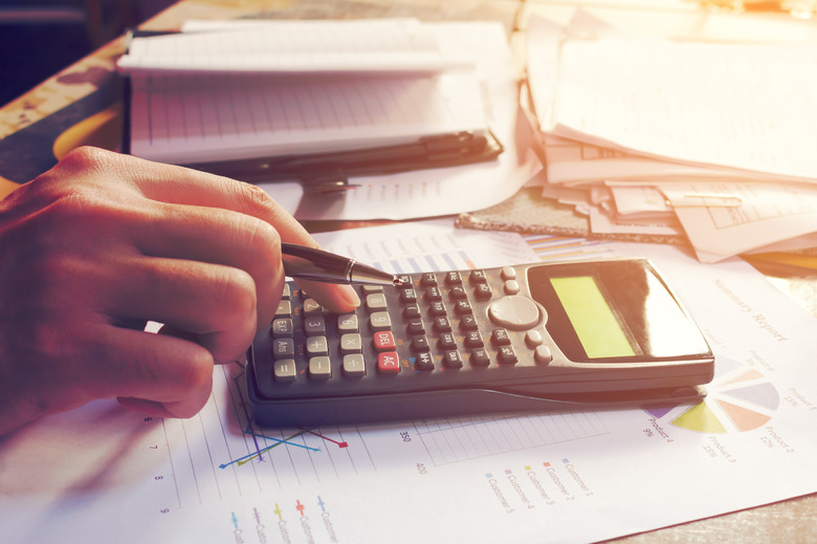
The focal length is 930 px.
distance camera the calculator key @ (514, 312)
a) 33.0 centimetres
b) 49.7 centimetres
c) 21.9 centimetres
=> a) 33.0 centimetres
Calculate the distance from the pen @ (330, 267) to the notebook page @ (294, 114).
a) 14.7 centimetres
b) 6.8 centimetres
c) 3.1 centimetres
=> a) 14.7 centimetres
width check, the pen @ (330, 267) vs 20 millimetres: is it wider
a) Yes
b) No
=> b) No
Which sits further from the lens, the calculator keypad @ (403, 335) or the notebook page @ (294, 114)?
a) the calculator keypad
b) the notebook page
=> b) the notebook page
